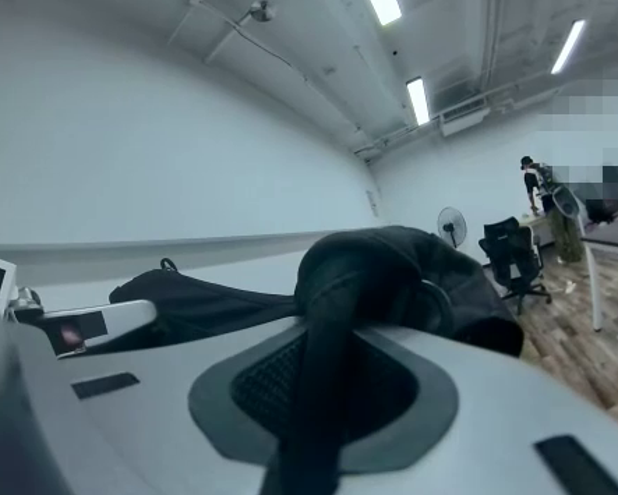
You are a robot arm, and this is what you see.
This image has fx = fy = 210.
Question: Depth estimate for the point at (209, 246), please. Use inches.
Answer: 53.0

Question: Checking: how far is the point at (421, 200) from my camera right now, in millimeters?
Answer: 3684

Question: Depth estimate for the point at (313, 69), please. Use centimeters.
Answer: 188.9

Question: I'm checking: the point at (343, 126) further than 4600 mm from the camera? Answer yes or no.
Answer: no

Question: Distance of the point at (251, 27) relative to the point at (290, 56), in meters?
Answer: 0.545

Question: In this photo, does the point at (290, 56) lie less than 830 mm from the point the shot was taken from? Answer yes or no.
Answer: no

